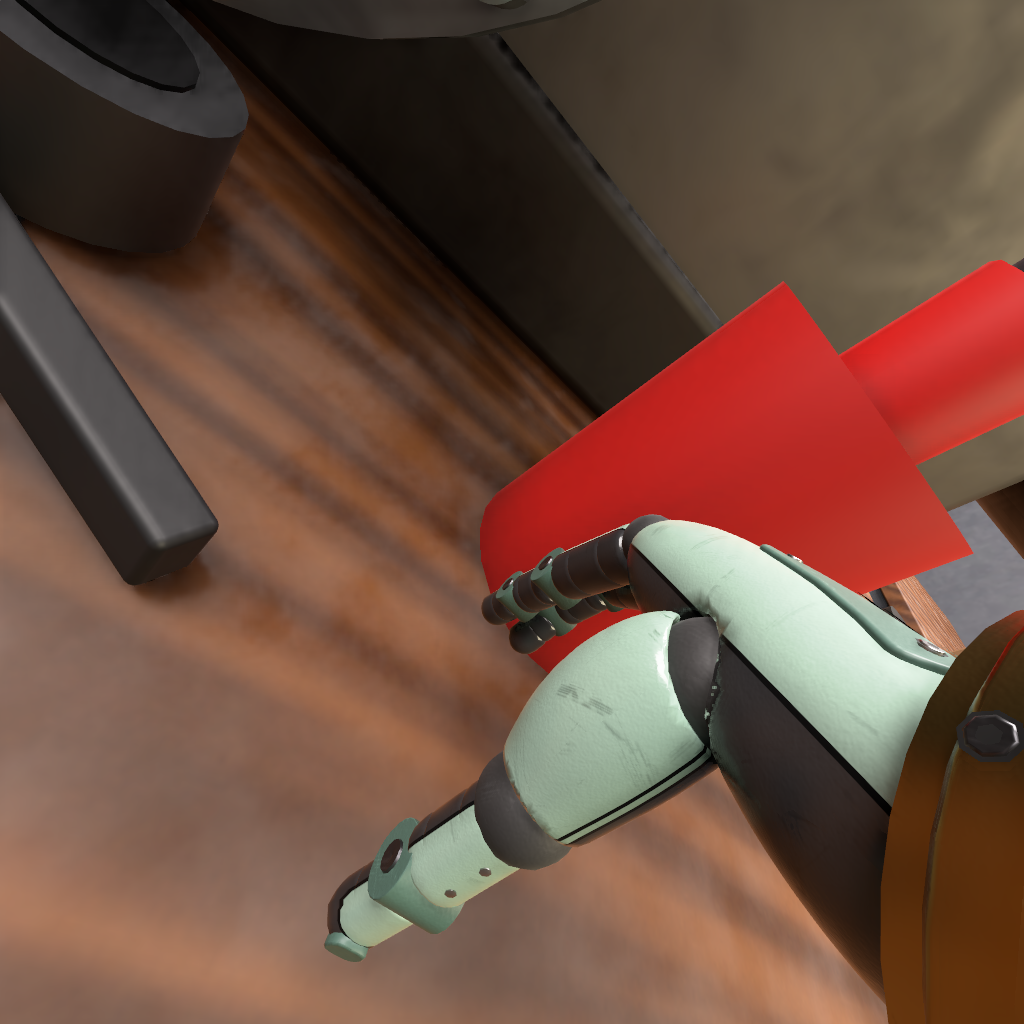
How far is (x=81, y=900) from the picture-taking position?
0.106 metres

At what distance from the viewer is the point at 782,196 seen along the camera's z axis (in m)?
0.322

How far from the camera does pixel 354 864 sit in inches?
5.69

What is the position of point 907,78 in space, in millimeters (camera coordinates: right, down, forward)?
(213, -234, 280)

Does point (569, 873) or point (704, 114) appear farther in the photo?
point (704, 114)

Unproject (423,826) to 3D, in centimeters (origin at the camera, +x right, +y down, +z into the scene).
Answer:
(-1.6, 5.8, 9.6)

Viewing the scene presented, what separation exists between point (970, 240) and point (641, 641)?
41.1 cm

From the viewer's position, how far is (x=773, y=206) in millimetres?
326

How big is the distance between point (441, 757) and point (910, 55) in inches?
16.23

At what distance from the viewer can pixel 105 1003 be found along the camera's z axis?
0.102m

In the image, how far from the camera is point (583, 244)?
13.60 inches

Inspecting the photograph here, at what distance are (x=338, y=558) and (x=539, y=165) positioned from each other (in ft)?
0.905

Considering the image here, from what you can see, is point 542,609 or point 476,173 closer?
point 542,609

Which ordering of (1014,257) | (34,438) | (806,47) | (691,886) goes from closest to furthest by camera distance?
(34,438)
(691,886)
(806,47)
(1014,257)

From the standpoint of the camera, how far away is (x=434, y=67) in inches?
11.60

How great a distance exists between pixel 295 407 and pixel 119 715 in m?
0.126

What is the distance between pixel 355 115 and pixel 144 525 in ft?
1.012

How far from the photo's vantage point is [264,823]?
134 millimetres

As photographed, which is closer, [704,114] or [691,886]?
[691,886]

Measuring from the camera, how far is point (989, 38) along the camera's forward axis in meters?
0.266

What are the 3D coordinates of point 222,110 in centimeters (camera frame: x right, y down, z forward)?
(-10.2, -14.1, 18.2)

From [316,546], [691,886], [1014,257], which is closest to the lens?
[316,546]

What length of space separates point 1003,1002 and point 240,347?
0.792 feet
